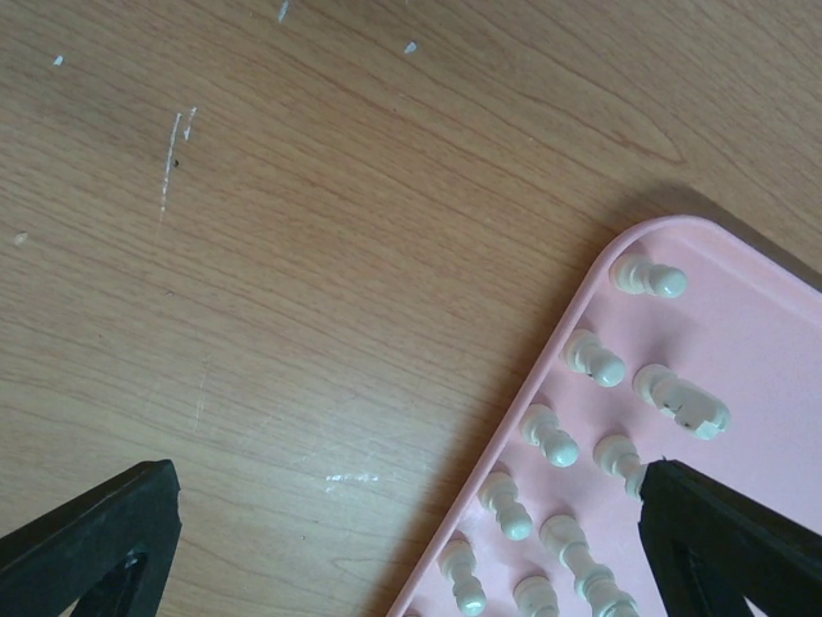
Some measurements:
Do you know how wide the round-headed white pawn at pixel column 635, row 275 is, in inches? For the round-headed white pawn at pixel column 635, row 275, the width is 0.5 in.
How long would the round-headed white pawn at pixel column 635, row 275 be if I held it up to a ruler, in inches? Physically, the round-headed white pawn at pixel column 635, row 275 is about 1.1 in in length.
